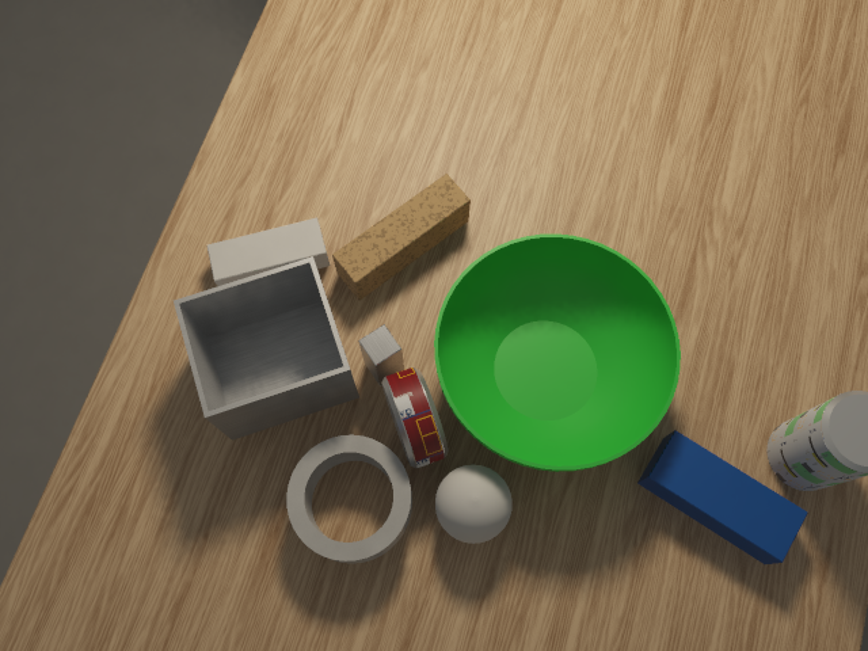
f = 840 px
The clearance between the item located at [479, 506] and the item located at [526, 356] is 1.7 cm.
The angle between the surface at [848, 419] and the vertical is 90°.
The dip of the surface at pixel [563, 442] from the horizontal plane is 40°.
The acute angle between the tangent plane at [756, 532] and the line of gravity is 90°.
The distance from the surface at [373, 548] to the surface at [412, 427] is 10.6 cm.
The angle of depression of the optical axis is 72°.
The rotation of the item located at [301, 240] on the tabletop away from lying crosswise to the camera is 16°.
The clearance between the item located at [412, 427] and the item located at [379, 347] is 0.6 cm.
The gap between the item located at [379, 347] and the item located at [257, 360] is 1.4 cm.
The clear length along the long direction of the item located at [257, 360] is 11.5 cm.
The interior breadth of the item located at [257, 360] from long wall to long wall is 9.9 cm.
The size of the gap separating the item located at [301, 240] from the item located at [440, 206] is 1.1 cm.
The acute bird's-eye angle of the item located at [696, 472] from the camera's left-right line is 34°.
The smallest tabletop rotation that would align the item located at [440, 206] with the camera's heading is 51°.
